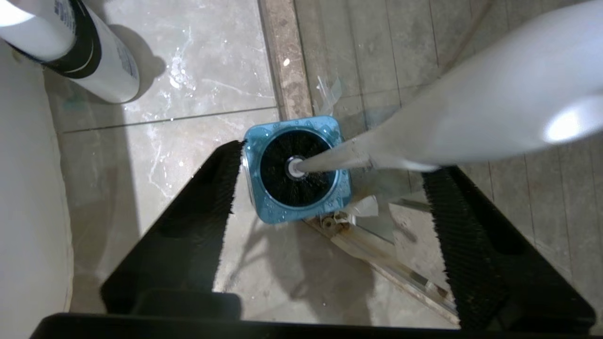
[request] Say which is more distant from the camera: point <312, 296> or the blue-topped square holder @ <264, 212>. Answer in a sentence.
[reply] As for point <312, 296> and the blue-topped square holder @ <264, 212>, the farther away is point <312, 296>.
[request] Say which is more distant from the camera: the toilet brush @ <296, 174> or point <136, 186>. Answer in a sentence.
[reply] As for the toilet brush @ <296, 174> and point <136, 186>, the farther away is point <136, 186>.
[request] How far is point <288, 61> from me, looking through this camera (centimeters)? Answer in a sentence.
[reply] Along the camera's viewing axis, point <288, 61> is 43.5 cm out.
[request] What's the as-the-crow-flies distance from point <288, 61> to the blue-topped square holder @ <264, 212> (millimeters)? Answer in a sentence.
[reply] Point <288, 61> and the blue-topped square holder @ <264, 212> are 234 mm apart.
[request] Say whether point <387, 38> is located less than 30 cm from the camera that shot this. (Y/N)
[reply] N
